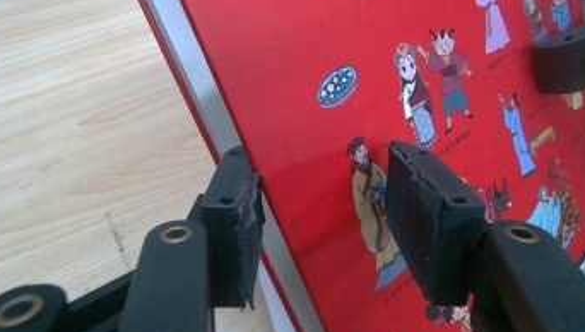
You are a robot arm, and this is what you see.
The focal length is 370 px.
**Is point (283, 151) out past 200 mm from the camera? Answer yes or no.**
no

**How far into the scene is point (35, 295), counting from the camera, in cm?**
5.1 cm

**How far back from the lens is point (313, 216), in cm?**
8.9 cm

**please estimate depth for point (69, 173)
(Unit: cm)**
24.5 cm

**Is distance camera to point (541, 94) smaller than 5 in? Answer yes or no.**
no

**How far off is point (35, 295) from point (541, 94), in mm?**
175 mm

